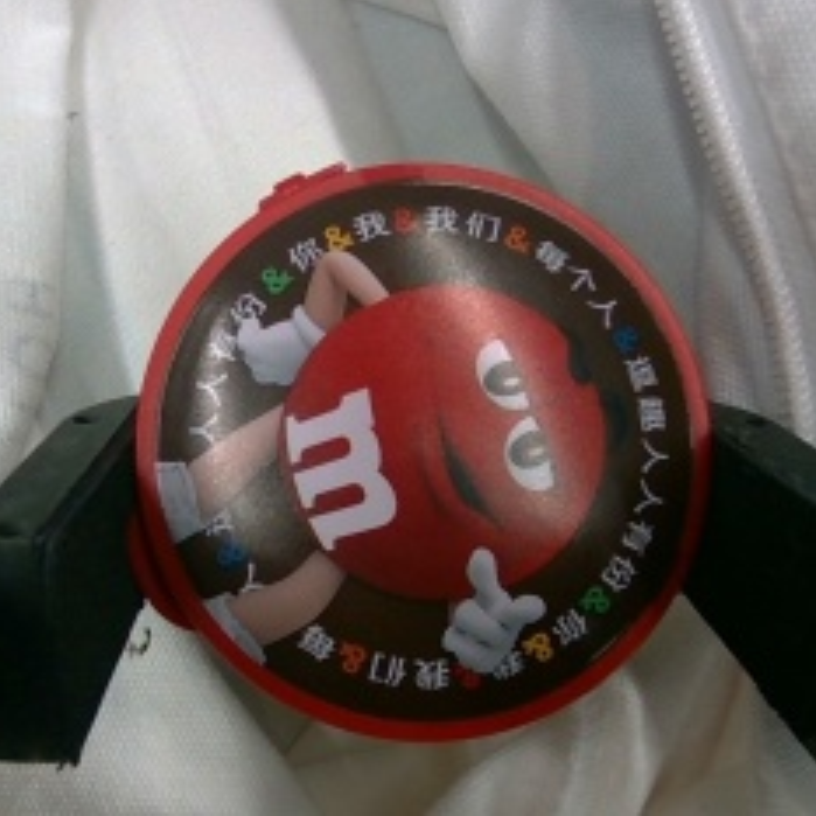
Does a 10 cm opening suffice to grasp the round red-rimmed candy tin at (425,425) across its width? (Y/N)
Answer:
Y.
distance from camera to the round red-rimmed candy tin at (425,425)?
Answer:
I'd estimate 7.4 cm.
